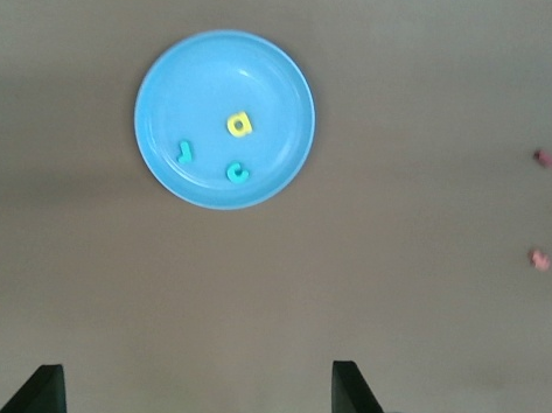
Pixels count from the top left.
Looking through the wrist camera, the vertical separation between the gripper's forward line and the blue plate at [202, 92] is 153 millimetres up.
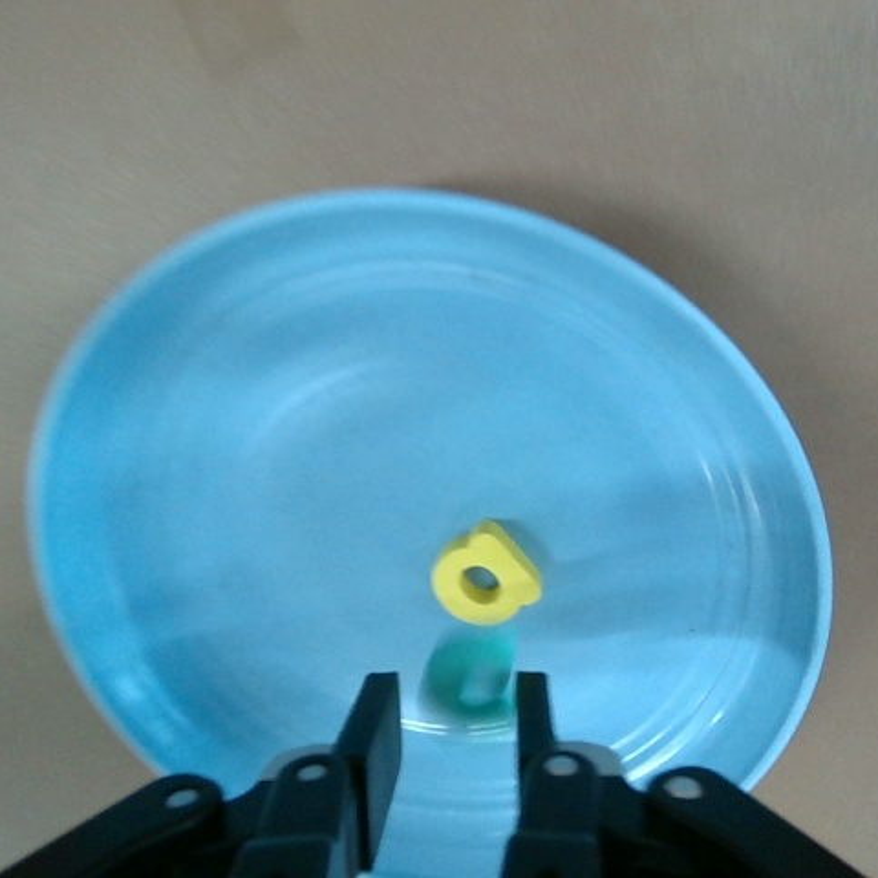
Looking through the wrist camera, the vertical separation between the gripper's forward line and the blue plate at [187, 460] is 57 millimetres up.
